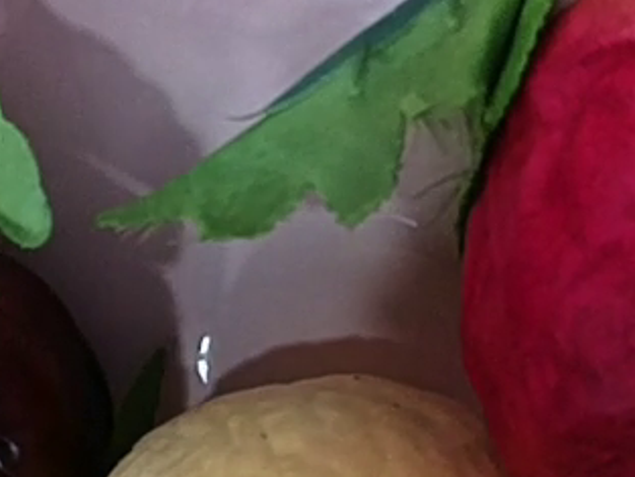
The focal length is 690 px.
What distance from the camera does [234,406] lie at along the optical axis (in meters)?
0.088

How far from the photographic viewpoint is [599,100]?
57mm

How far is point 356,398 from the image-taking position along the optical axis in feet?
0.289

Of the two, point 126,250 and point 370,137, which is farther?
point 126,250

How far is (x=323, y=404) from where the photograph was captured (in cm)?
8.6

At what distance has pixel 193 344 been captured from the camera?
127 millimetres

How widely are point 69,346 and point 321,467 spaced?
0.173 ft

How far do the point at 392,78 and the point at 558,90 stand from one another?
21 millimetres

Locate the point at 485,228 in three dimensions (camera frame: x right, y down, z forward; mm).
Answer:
(17, -1, 70)

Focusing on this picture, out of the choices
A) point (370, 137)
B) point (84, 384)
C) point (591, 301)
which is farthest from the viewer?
point (84, 384)

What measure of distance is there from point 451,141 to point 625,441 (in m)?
0.061

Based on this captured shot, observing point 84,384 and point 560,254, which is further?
point 84,384

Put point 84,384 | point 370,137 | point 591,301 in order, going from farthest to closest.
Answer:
point 84,384, point 370,137, point 591,301

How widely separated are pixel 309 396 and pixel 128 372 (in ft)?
0.185

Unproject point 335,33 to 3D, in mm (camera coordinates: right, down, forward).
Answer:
(3, -32, 106)

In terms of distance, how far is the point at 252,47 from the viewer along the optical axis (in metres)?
0.109

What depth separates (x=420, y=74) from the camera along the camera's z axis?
7.6 centimetres

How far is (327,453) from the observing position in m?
0.079

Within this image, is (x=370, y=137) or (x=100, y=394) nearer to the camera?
(x=370, y=137)

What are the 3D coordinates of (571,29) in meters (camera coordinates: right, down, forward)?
(0.025, -0.021, 0.064)

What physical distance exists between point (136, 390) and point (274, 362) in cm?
2.7

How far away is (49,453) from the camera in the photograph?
93 millimetres
